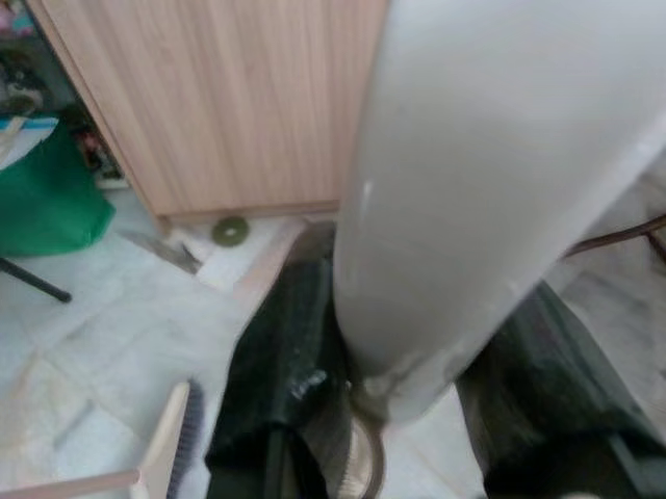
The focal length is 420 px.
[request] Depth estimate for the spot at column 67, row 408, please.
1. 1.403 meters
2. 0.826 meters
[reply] 2.
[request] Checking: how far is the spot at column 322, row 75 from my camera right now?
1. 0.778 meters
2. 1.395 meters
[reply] 1.
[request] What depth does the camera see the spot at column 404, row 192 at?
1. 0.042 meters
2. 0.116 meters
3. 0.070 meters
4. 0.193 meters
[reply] 3.
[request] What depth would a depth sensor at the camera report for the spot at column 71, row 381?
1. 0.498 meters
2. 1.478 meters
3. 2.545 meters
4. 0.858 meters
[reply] 4.
